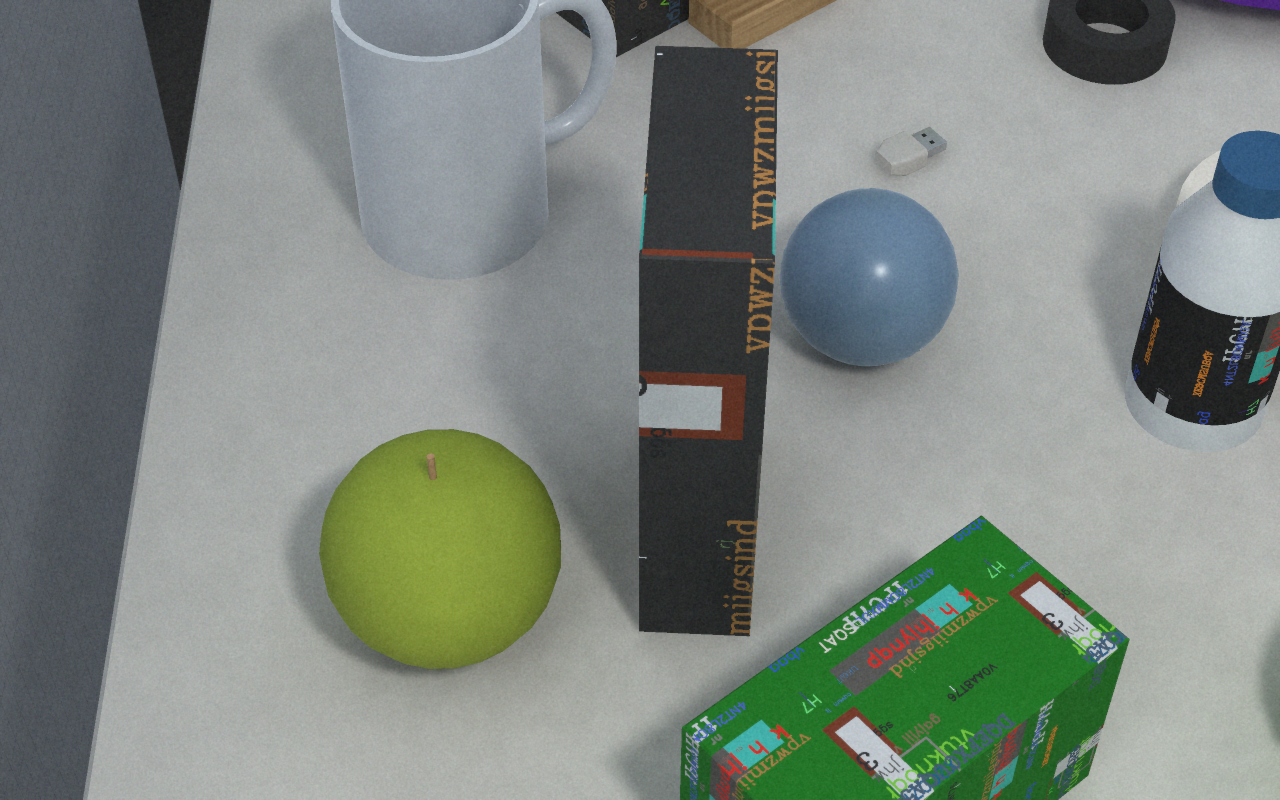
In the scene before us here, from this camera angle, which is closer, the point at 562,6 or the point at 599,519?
the point at 599,519

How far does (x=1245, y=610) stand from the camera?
709mm

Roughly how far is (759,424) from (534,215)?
9.05 inches

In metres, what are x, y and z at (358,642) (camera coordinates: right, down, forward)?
(-0.096, 0.083, 0.700)

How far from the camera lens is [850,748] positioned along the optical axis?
0.582 metres

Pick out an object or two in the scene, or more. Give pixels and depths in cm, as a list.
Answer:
- mug (456, 125): 76.0 cm
- box (704, 334): 59.2 cm

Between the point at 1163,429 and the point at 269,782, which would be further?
the point at 1163,429

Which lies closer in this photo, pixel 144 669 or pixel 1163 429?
pixel 144 669

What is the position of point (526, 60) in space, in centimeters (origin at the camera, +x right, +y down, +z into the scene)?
(-4.2, -12.6, 76.2)

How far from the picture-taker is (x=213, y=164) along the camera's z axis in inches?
34.02

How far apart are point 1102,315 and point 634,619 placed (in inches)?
9.23

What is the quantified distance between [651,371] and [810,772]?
125 mm

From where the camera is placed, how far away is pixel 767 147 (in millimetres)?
601

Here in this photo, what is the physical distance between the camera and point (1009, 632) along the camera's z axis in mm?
608

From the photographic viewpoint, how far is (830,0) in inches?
36.78

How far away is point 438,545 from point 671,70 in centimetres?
16.4

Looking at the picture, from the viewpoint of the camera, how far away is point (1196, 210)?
703 mm

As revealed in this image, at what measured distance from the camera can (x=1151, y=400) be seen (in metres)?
0.753
